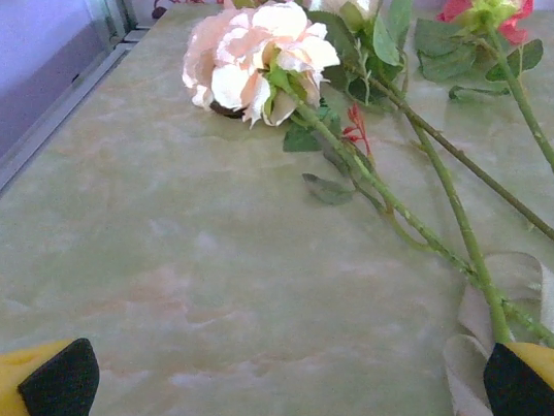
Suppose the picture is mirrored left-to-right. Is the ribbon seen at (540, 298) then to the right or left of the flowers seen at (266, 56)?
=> Left.
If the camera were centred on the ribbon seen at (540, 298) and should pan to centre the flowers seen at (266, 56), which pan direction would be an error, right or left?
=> Right.
